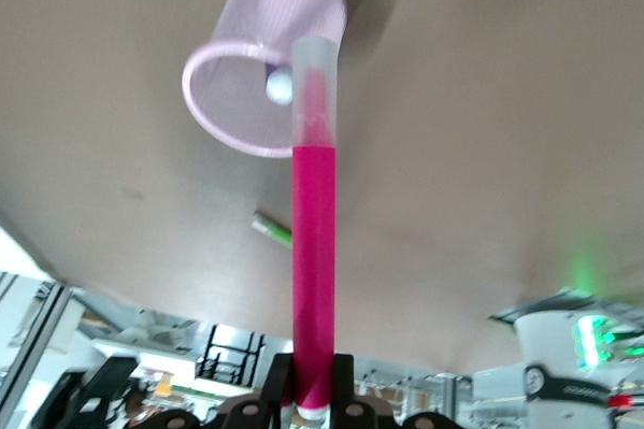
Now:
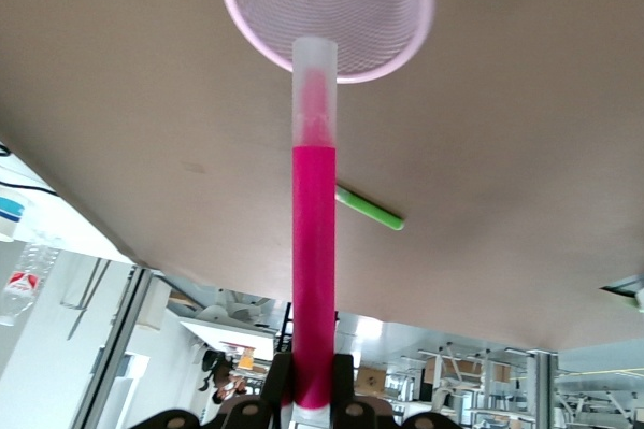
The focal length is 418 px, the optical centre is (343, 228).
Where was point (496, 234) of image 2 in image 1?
[401, 268]
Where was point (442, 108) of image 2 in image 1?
[353, 165]
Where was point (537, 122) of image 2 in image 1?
[425, 181]
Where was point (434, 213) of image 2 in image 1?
[350, 247]
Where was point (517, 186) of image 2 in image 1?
[415, 229]
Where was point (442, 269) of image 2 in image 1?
[358, 296]
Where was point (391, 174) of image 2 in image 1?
hidden
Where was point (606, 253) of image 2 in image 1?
[489, 287]
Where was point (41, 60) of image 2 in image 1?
out of view
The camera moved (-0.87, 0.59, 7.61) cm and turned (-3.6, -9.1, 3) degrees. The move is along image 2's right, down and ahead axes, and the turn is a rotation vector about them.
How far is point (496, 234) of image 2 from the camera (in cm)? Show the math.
Same point in image 1: (401, 268)
Lens distortion: small
Without the rotation = (401, 268) rotated by (3.6, 9.1, -3) degrees = (472, 238)
Parallax in x = 472 - 496 = -24 px
Pixels from centre = 472 - 343 = 129 px
Depth = (focal length * move right - pixels from centre * move ahead) / parallax = (418 * (-0.87) - 129 * 7.61) / (-24) = (-363.66 - 981.69) / (-24) = -1345.35 / (-24) = 56.1 cm
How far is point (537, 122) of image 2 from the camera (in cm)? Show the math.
Same point in image 1: (425, 181)
Lens distortion: small
Without the rotation = (425, 181) rotated by (3.6, 9.1, -3) degrees = (494, 145)
Parallax in x = 494 - 537 = -43 px
Pixels from centre = 494 - 343 = 151 px
Depth = (focal length * move right - pixels from centre * move ahead) / parallax = (418 * (-0.87) - 151 * 7.61) / (-43) = (-363.66 - 1149.11) / (-43) = -1512.77 / (-43) = 35.2 cm
